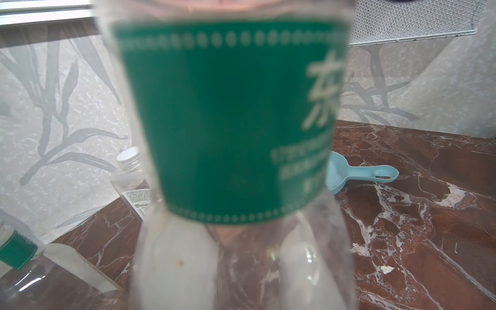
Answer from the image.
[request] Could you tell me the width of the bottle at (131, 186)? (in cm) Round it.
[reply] approx. 6 cm
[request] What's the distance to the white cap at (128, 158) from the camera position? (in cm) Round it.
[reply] approx. 28 cm
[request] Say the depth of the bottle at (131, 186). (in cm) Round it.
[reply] approx. 30 cm
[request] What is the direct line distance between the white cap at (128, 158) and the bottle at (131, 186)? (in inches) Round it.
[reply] approx. 2 in
